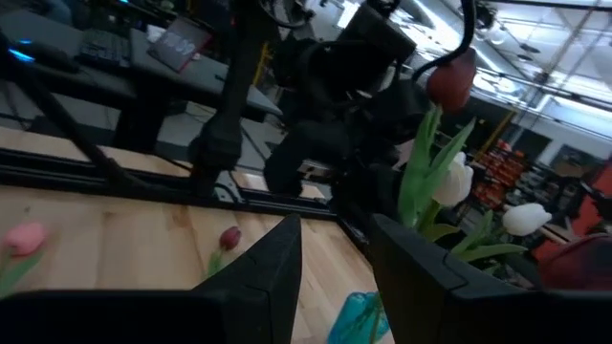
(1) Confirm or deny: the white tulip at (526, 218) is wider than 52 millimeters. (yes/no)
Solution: no
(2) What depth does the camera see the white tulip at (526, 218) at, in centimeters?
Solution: 35.8 centimeters.
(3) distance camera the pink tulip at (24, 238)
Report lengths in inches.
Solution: 14.1 inches from the camera.
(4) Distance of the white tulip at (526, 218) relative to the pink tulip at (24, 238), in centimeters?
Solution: Around 58.5 centimeters, point to point.
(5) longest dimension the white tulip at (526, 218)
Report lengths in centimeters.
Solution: Best guess, 5.1 centimeters.
